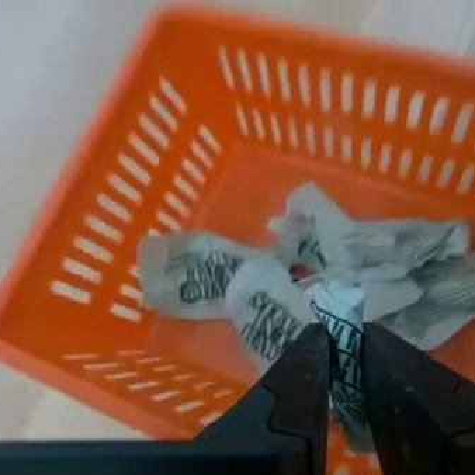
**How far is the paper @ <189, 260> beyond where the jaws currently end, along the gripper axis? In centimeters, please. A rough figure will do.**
It's 5 centimeters.

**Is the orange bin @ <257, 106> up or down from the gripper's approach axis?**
You'd move up.

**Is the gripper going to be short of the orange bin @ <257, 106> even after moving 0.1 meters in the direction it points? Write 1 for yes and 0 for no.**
0

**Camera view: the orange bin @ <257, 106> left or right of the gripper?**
For the orange bin @ <257, 106>, it's left.

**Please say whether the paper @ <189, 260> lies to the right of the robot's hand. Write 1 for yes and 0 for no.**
0

